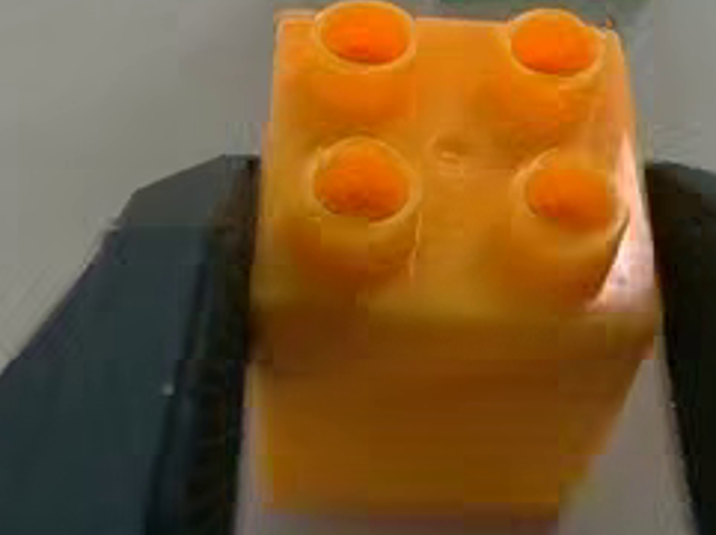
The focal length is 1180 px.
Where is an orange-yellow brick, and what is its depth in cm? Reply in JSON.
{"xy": [450, 292], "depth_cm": 9.0}
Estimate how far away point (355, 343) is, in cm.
9.2
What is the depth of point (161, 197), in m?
0.092
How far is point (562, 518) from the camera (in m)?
0.106
